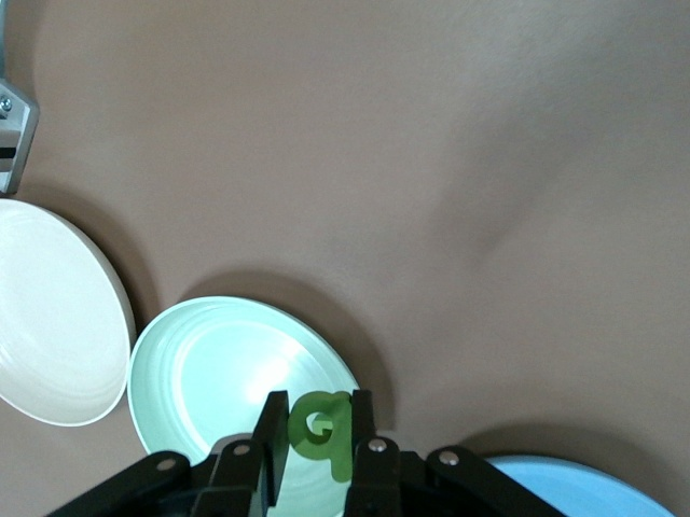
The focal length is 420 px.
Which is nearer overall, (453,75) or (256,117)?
(453,75)

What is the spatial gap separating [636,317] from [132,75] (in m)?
0.357

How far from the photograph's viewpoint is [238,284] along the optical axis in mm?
305

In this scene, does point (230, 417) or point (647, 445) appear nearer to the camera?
point (647, 445)

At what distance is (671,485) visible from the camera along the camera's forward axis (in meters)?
0.261

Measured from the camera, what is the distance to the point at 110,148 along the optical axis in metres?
0.303

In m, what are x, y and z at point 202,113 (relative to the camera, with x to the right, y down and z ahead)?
(-0.097, -0.098, 0.278)

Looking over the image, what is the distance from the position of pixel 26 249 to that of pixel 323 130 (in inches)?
10.97

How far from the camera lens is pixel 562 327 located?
0.253 meters

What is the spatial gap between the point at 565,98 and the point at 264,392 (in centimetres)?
27.8

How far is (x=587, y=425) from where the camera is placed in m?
0.264

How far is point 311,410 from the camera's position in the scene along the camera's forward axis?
0.149 metres

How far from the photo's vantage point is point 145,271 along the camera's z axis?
325mm

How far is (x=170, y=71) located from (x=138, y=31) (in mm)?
34

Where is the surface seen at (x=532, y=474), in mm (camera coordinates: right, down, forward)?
(118, 137, 263)

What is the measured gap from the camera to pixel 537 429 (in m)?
0.274
